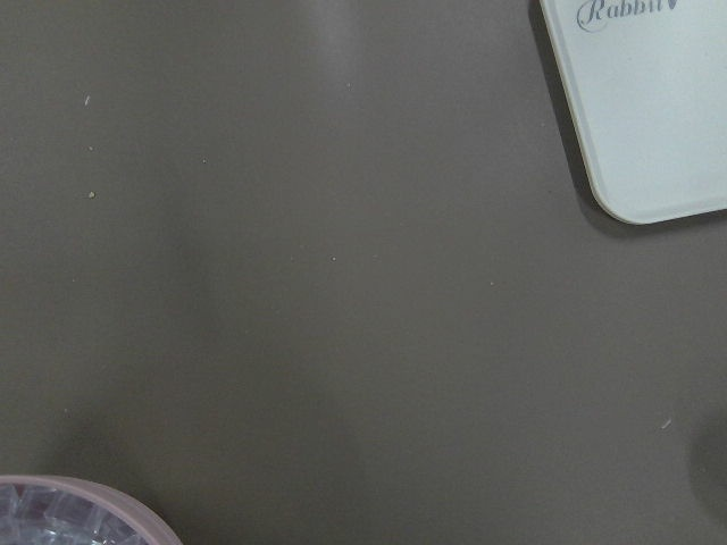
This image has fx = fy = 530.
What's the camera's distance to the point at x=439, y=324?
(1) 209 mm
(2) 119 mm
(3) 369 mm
3
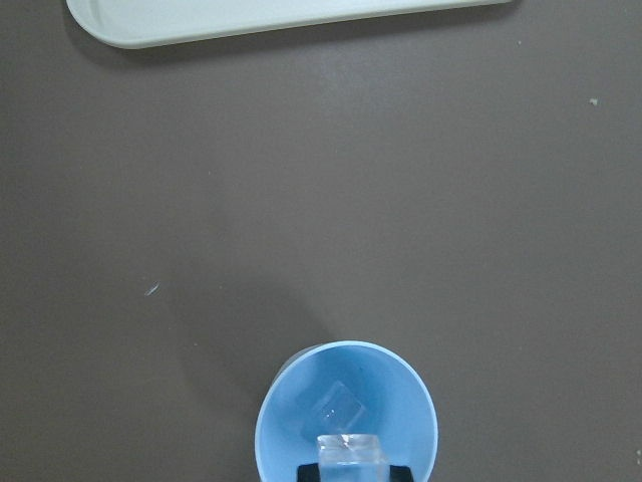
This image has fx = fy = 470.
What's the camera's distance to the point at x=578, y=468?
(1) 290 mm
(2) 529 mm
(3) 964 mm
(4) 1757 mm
1
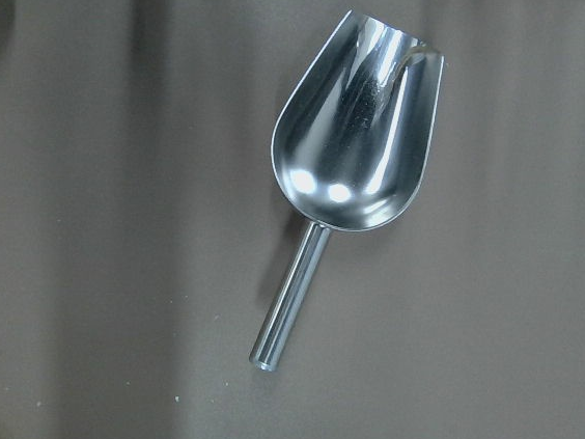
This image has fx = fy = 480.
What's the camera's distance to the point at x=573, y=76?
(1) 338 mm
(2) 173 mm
1
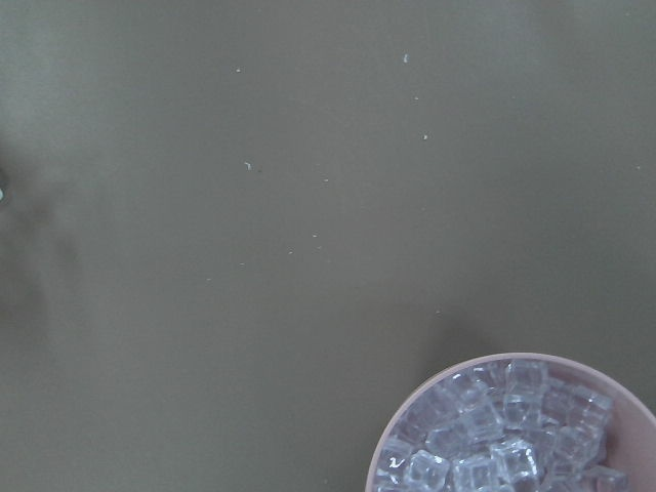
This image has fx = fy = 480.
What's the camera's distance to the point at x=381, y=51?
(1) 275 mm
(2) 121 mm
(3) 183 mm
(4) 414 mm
4
